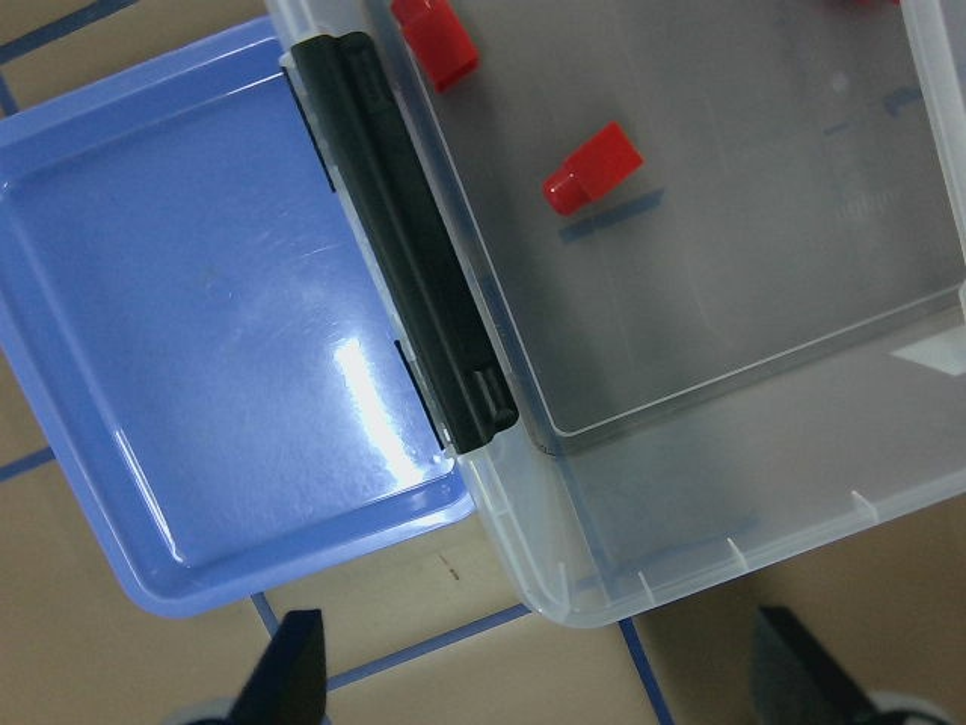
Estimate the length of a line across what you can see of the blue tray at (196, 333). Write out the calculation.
True size ≈ 33.7 cm
Opposite edges: (93, 84), (300, 574)
Size in the image = √((300 - 93)² + (574 - 84)²) = 532 px
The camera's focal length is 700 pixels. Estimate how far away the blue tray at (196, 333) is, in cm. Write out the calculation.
Depth = focal length · true size / size in the image = 700 · 33.7 / 532 = 44.3 cm
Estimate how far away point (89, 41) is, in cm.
43.6
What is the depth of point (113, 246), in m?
0.46
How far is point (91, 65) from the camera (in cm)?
43.9
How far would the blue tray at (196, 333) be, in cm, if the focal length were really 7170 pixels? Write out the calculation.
Depth = focal length · true size / size in the image = 7170 · 33.7 / 532 = 454.2 cm
